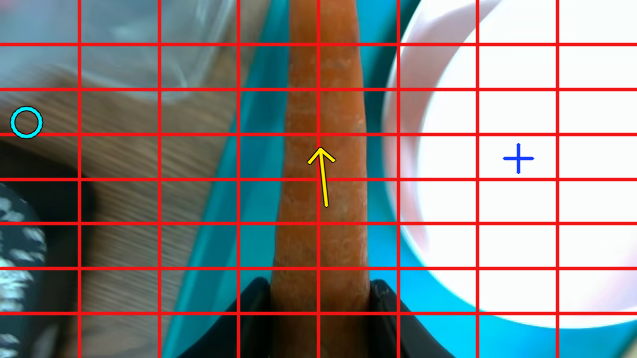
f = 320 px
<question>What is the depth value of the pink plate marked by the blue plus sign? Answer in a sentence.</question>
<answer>The camera is 15.1 cm from the pink plate marked by the blue plus sign.</answer>
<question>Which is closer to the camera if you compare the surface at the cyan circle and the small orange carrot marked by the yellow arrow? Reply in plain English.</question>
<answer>The small orange carrot marked by the yellow arrow, by the look of it.</answer>
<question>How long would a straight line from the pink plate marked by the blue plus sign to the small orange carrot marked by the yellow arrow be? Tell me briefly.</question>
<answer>Approximately 11.3 cm.</answer>
